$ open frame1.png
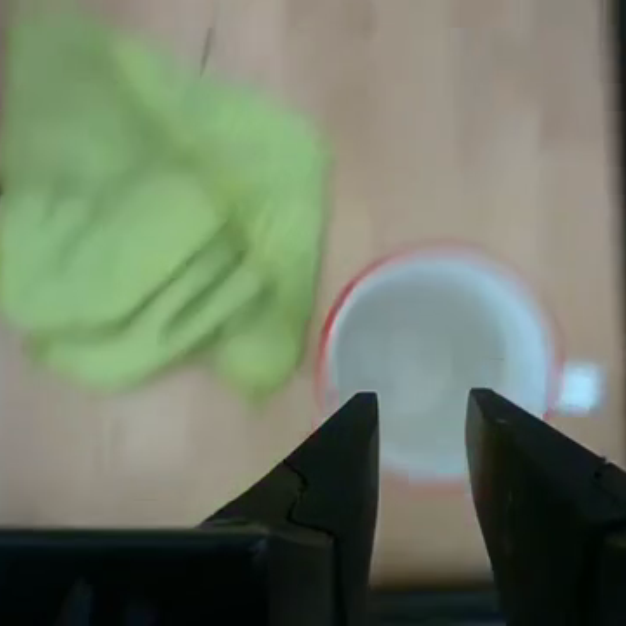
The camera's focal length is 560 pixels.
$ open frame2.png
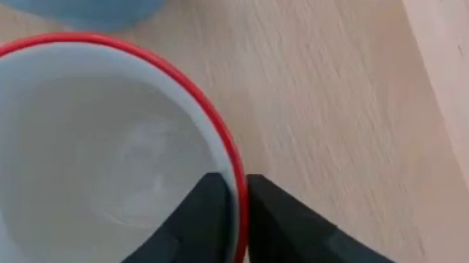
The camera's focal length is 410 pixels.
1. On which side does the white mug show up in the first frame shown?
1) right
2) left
1
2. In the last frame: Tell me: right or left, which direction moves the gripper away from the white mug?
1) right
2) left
1
